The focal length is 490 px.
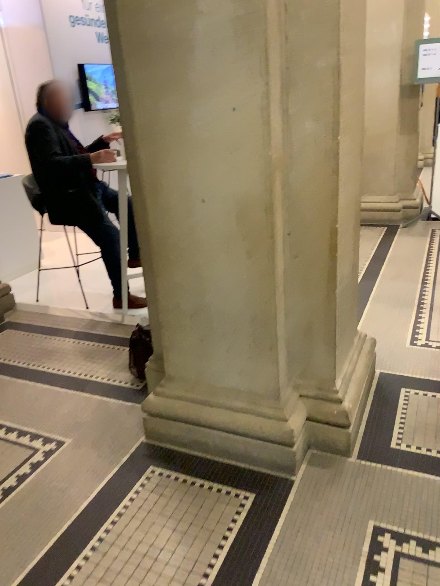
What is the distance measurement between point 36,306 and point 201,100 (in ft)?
8.91

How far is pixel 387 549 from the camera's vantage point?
1.62m

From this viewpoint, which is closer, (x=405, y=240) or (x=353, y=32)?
(x=353, y=32)

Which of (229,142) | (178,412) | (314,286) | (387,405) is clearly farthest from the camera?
(387,405)

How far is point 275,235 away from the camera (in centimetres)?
175

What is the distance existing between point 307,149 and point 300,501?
4.30ft

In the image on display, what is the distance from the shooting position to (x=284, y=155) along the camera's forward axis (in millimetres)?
1786

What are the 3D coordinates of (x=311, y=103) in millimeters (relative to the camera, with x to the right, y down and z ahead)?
(314, -652, 1686)

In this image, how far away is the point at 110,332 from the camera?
3.35 metres

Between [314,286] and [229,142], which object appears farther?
[314,286]

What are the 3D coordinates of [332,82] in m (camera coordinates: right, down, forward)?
(0.38, -0.71, 1.65)

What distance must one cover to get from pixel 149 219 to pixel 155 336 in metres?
0.54

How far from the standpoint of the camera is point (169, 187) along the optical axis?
183 centimetres

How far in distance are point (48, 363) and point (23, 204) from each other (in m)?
2.14

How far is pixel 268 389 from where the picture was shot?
78.1 inches

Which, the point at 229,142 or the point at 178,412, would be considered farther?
the point at 178,412

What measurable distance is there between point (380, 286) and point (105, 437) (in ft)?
7.85

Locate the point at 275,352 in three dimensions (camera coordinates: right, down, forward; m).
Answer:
(0.21, 0.24, 1.91)

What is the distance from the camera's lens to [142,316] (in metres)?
3.49

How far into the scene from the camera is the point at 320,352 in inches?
79.5

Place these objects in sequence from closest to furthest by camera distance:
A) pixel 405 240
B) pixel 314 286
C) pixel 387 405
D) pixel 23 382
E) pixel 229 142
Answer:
pixel 229 142 → pixel 314 286 → pixel 387 405 → pixel 23 382 → pixel 405 240

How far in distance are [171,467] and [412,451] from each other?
1022 mm

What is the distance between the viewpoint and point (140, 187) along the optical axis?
1.95 meters
